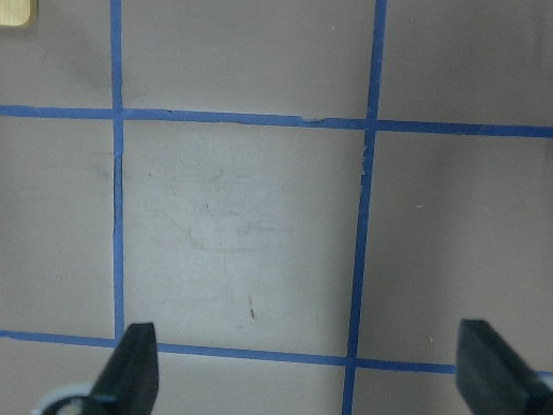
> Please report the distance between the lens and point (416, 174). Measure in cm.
Roughly 46.7 cm
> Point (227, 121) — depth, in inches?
Roughly 18.5 in
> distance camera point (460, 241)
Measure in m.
Roughly 0.476 m
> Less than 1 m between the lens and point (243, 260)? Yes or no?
Yes
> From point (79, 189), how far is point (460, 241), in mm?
Roughly 371 mm
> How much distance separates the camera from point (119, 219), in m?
Roughly 0.494 m
